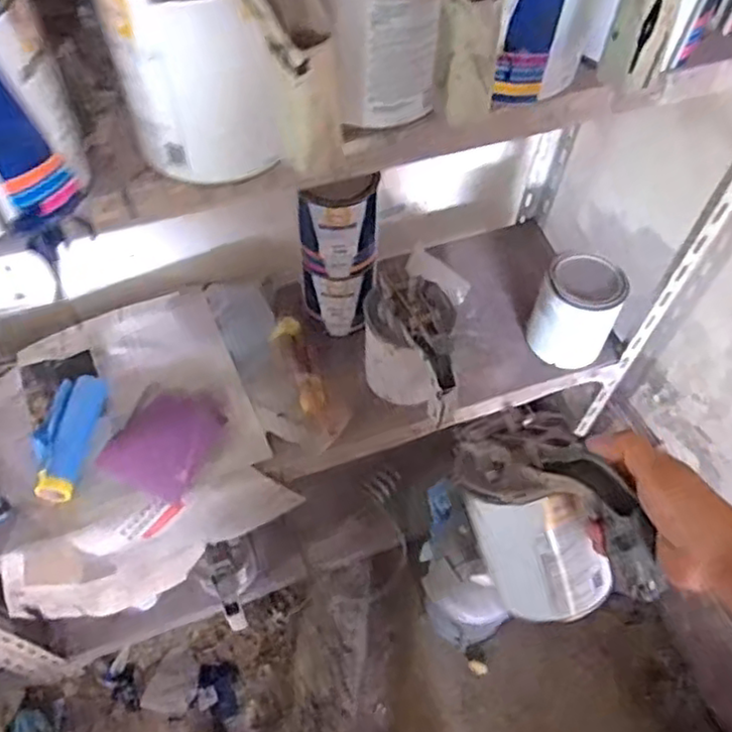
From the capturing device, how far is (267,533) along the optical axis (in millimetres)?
1278

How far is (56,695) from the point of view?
125.4 centimetres

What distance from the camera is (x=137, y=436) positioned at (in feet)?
2.863

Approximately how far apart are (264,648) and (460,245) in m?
0.850

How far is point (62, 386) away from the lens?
0.886 metres

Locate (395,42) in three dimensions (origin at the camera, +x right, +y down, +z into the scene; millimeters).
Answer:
(18, -200, 416)

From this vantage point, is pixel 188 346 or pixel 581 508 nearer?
pixel 581 508

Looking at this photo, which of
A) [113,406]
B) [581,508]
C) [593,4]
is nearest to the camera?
[593,4]

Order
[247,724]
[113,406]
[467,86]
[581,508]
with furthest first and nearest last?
1. [247,724]
2. [113,406]
3. [581,508]
4. [467,86]

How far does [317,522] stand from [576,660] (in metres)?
0.592

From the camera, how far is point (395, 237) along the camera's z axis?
1.279 m

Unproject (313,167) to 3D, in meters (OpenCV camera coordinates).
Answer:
(-0.029, -0.109, 0.369)

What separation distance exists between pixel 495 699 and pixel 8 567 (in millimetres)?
963

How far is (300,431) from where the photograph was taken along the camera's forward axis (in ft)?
2.982

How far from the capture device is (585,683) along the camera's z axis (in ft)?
4.378

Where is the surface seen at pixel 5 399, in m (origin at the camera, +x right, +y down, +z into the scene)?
(-0.482, 0.045, 0.901)

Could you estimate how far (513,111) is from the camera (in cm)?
50.0

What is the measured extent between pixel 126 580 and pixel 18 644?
26.5 centimetres

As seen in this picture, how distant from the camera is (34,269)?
102.0cm

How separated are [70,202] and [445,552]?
3.092 feet

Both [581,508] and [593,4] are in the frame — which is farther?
[581,508]

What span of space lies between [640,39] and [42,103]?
34.3 centimetres

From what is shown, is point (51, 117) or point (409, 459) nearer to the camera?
point (51, 117)
